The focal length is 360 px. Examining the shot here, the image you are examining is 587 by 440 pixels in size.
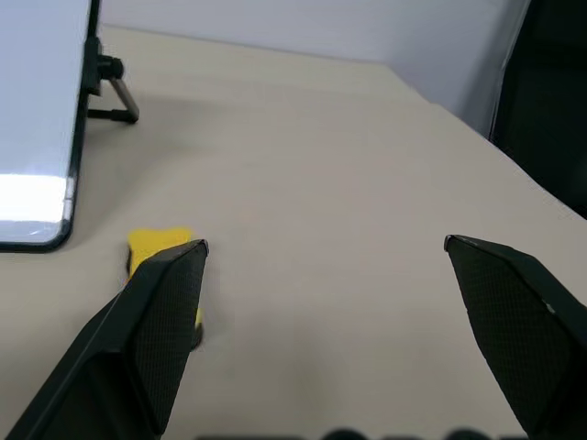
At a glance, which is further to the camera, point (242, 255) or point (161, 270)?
point (242, 255)

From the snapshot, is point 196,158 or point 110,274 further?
point 196,158

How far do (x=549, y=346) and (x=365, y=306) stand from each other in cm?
14.7

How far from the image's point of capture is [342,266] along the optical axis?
234 millimetres

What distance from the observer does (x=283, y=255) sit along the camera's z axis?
9.17 inches

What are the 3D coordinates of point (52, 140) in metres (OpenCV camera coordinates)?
(-0.141, -0.047, 0.213)

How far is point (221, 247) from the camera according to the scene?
229 millimetres

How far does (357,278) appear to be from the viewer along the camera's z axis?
0.227 metres

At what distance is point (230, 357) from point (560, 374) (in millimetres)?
140

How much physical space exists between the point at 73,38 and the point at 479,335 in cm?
27.1

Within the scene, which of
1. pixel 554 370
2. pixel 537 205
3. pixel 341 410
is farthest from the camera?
pixel 537 205

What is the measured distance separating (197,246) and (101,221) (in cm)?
15.7

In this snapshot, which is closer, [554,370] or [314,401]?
[554,370]

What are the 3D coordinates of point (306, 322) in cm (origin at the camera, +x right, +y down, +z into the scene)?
(1.0, 5.6, 19.6)

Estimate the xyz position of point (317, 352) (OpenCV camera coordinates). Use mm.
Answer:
(15, 67, 183)

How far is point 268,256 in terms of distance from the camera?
0.230m

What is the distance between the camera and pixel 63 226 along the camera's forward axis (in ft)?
0.674

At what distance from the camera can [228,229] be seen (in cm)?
24.2

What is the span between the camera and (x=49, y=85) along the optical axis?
21.9 cm

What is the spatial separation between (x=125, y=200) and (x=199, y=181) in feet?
0.186

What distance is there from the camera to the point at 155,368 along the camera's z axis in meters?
0.068

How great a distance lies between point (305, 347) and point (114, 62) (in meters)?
0.224

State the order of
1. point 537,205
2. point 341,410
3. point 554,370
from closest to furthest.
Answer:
point 554,370, point 341,410, point 537,205
